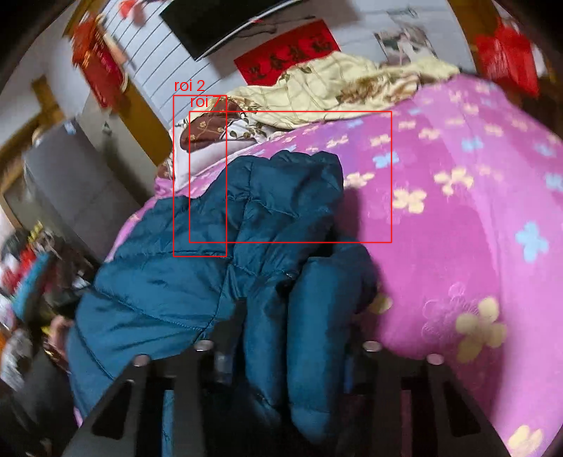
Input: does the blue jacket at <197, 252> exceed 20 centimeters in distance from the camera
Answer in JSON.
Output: {"estimate": false}
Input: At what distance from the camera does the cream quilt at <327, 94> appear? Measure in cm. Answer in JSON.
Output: {"estimate_cm": 64.6}
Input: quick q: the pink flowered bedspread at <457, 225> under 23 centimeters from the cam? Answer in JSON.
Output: {"estimate": true}
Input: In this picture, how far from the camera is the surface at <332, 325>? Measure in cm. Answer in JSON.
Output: {"estimate_cm": 8.4}
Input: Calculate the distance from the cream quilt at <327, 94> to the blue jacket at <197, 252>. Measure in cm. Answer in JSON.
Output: {"estimate_cm": 78.7}
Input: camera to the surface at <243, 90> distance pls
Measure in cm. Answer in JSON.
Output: {"estimate_cm": 76.7}
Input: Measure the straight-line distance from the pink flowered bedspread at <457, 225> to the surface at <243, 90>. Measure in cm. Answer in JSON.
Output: {"estimate_cm": 98.8}
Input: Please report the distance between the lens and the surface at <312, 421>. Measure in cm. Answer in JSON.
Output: {"estimate_cm": 6.7}
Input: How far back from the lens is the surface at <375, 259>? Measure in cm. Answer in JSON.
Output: {"estimate_cm": 15.9}
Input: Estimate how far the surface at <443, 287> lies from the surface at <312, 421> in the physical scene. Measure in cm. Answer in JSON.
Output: {"estimate_cm": 11.5}
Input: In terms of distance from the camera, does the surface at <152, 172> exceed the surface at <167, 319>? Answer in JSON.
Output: {"estimate": true}
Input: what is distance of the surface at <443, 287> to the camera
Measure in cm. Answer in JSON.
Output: {"estimate_cm": 11.4}
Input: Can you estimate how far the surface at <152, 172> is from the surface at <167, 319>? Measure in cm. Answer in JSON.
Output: {"estimate_cm": 178.5}
